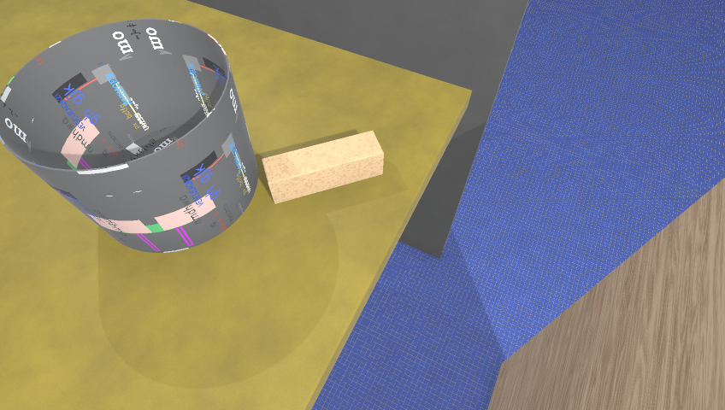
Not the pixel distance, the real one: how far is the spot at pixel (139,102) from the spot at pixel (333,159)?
0.212 m.
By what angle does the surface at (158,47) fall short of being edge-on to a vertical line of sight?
2 deg.
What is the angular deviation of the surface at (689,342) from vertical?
0 deg.
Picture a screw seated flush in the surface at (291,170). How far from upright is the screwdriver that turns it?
0 deg.
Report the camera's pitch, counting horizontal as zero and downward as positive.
57 deg.
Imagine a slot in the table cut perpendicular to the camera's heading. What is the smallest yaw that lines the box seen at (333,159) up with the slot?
19 deg.
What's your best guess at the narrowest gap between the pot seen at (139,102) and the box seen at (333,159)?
0.009 m.
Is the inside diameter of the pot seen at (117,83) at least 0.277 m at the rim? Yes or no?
No.
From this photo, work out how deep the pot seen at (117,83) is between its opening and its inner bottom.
0.122 m.
